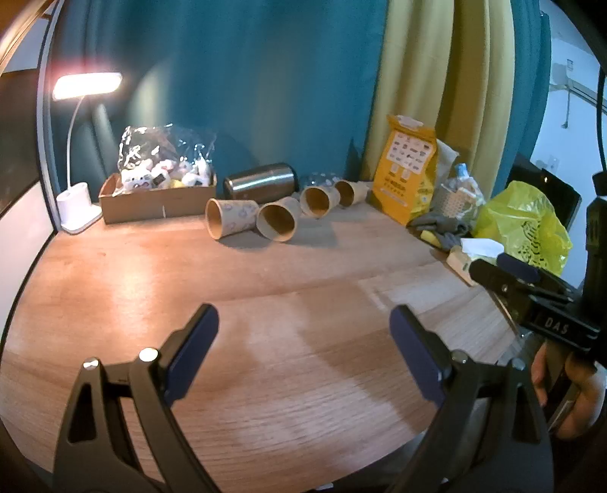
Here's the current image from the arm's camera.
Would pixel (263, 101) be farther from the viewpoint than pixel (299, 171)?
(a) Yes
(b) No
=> (b)
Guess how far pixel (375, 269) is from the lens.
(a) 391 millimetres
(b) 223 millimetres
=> (a)
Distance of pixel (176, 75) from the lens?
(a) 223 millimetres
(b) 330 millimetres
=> (b)
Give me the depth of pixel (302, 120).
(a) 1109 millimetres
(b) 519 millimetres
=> (b)
